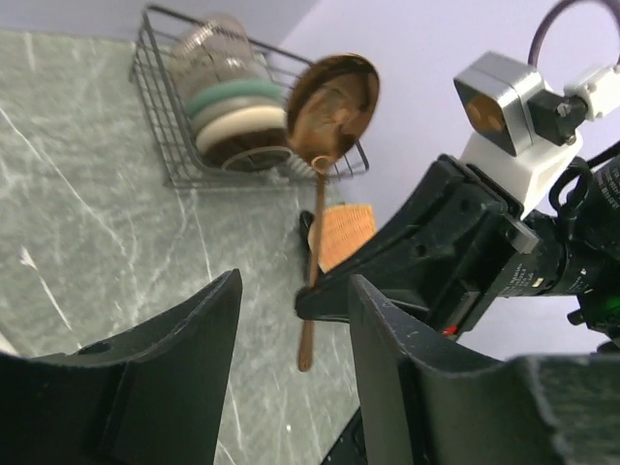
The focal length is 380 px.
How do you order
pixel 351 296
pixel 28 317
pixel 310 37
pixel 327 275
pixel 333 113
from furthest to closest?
1. pixel 310 37
2. pixel 28 317
3. pixel 327 275
4. pixel 333 113
5. pixel 351 296

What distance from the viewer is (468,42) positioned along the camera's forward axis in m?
0.672

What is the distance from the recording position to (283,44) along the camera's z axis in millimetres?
864

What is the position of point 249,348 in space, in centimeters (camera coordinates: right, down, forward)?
(-8.4, 16.0, 53.4)

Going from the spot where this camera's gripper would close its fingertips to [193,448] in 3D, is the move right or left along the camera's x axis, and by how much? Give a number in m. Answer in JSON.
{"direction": "left", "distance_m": 0.022}

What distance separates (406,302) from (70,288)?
364 mm

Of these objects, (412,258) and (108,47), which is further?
(108,47)

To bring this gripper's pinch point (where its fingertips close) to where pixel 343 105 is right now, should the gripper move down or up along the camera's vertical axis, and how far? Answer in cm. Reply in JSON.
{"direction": "up", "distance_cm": 7.3}

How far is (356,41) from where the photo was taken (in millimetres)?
773

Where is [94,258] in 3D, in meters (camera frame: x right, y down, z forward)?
(-0.248, 0.027, 0.435)

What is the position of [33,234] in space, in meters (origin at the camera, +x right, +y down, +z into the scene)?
(-0.295, 0.000, 0.402)

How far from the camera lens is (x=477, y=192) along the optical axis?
0.636 ft

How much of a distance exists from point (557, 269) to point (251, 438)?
41.4 centimetres

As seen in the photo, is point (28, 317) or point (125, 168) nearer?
point (28, 317)

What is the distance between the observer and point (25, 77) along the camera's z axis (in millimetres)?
461

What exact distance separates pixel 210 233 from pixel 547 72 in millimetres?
608

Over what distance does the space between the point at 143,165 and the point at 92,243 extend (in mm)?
141

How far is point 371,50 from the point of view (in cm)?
76.4

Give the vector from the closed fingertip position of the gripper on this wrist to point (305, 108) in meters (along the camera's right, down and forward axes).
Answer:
(0.005, -0.071, 0.011)

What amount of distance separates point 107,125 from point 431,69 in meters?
0.573

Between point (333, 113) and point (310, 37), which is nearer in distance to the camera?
point (333, 113)

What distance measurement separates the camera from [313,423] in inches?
22.02

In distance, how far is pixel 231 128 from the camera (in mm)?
510

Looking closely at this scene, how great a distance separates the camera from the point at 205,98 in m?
0.531

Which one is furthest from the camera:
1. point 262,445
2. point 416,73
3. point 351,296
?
point 416,73

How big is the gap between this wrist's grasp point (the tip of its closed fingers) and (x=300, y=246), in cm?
54.1

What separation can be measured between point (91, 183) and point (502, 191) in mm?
460
